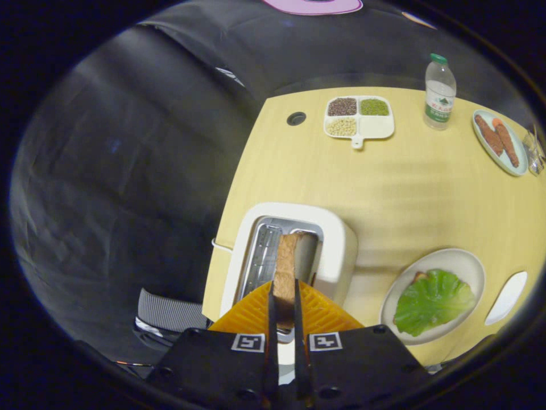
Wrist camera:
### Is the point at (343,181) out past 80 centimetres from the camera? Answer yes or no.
no

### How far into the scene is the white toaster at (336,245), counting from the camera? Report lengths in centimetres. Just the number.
15.5

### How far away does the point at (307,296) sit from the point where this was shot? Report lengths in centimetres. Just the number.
11.2

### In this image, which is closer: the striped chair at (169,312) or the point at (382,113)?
point at (382,113)

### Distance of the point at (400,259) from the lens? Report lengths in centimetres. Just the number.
24.5

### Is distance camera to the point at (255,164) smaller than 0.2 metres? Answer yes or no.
no

